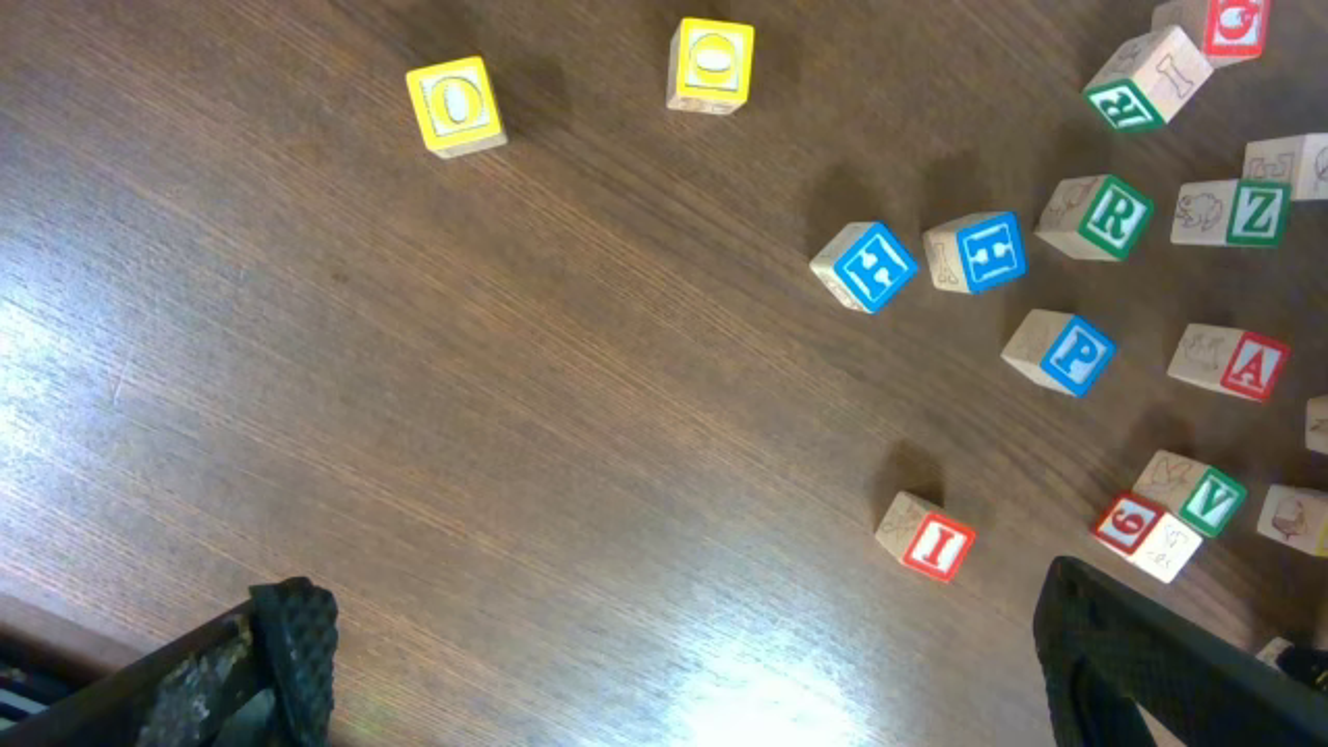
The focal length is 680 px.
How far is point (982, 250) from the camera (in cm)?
30.4
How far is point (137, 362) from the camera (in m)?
0.293
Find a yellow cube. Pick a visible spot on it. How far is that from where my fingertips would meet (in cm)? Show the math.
Where the fingertips would meet: pixel (658, 613), depth: about 9.5 cm
Yellow cube: pixel (453, 102), depth: about 26.3 cm
Ahead = object depth - fingertip depth = 26.3 - 9.5 = 16.8 cm
Right of the fingertips: about -8.2 cm
Down from the fingertips: about -14.0 cm
Straight-line distance = sqrt(ahead^2 + right^2 + down^2) = sqrt(16.8^2 + (-8.2)^2 + (-14.0)^2) = 23.4 cm
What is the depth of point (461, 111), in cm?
26.3
